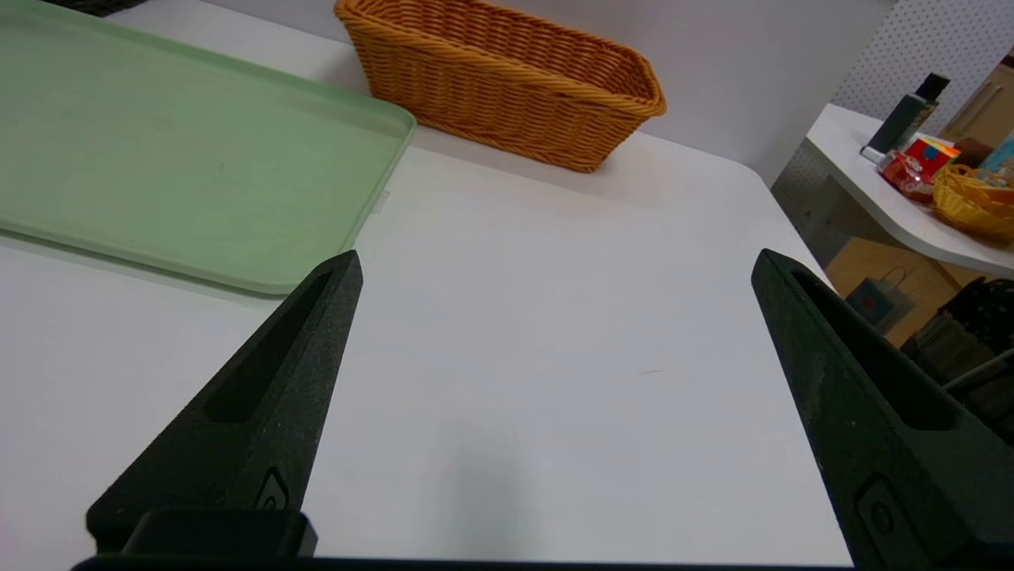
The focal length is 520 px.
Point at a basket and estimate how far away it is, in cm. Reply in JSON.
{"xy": [501, 78], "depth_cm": 42.0}
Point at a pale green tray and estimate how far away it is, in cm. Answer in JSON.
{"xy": [199, 165], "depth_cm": 34.4}
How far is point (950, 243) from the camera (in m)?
0.637
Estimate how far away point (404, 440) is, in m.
0.235
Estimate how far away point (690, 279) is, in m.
0.405
